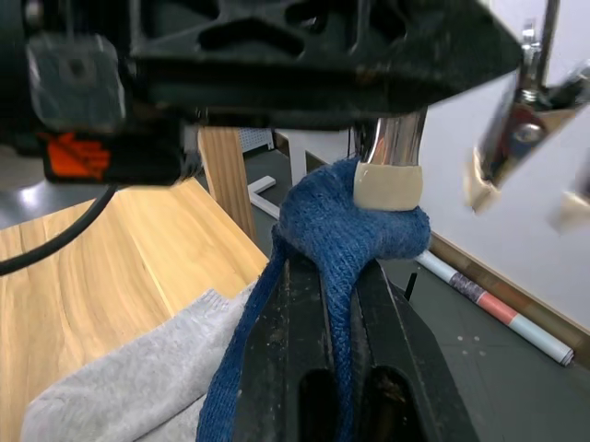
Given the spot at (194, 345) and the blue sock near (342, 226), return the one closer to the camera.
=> The blue sock near (342, 226), by the look of it.
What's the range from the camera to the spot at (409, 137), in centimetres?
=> 8.6 cm, roughly.
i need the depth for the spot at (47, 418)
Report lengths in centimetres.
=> I'd estimate 23.0 cm.
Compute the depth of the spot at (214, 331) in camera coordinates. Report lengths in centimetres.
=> Somewhere near 27.8 cm.
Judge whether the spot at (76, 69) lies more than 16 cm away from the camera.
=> No.
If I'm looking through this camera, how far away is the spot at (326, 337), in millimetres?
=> It's roughly 62 mm from the lens.
